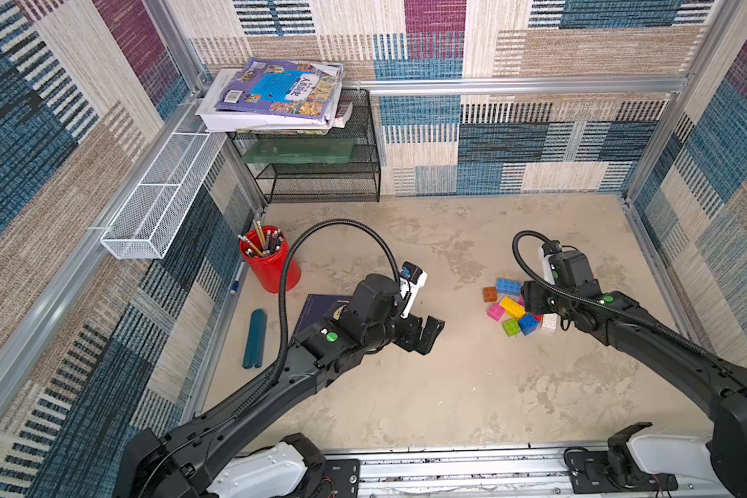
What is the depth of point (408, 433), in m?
0.806
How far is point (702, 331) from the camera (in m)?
0.965
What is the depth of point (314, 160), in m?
0.956
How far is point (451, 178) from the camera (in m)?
1.229
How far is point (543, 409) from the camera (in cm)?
83.4
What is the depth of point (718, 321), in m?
0.911
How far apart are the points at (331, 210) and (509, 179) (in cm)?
56.9
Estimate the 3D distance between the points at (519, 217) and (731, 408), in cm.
81.8
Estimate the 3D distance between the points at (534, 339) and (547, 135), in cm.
57.2
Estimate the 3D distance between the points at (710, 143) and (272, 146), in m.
1.078
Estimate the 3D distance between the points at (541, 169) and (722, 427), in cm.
88.5
